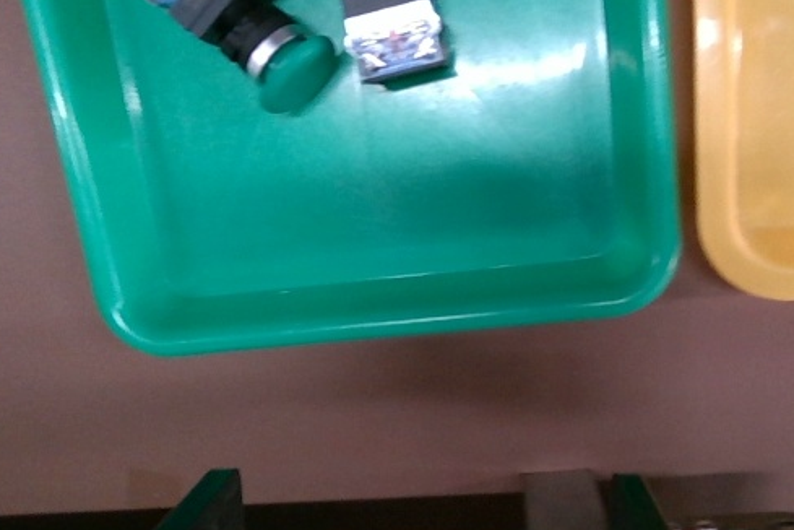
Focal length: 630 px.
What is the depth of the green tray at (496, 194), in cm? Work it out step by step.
Real span: about 24.9 cm
Edge pixels: (53, 113), (667, 77)
Span in the image = sqrt((667 - 53)^2 + (113 - 77)^2) = 615 px
Distance = focal length * real span / span in the image = 630 * 24.9 / 615 = 25.5 cm
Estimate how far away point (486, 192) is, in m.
0.278
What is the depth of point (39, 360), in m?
0.310
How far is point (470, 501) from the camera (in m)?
0.311
